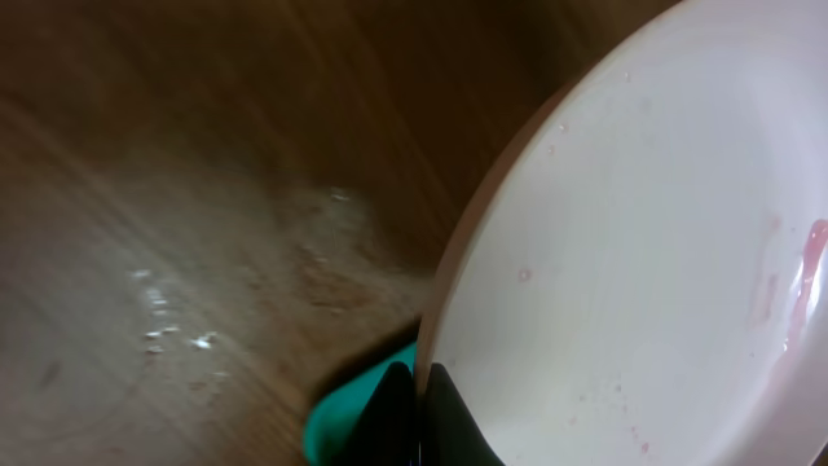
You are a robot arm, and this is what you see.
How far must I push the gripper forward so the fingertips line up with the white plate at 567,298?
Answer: 1.2 cm
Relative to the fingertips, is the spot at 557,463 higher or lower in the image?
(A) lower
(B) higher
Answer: A
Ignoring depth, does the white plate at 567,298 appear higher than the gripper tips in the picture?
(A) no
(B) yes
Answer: B
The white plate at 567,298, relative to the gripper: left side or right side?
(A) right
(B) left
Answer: A
